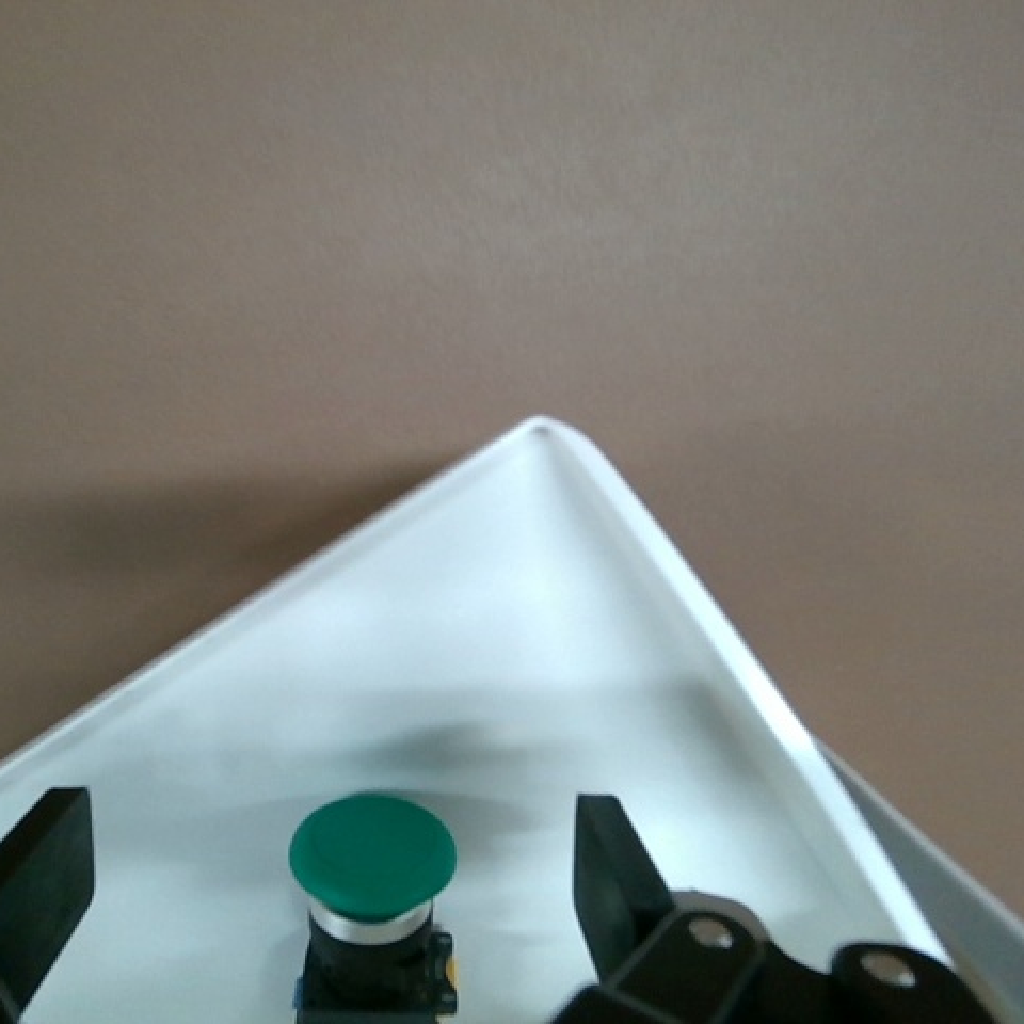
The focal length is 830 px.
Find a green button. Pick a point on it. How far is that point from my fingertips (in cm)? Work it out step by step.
Where the fingertips would meet: pixel (341, 815), depth ≈ 16.4 cm
Green button: pixel (374, 854), depth ≈ 18.8 cm
Forward = object depth - fingertip depth = 18.8 - 16.4 = 2.4 cm
Right of the fingertips ≈ 0.6 cm
Down from the fingertips ≈ 1.8 cm
Distance = √(forward² + right² + down²) = √(2.4² + 0.6² + 1.8²) = 3.1 cm
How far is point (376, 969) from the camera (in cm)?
18.4
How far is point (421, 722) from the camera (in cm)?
19.8
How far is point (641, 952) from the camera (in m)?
0.10
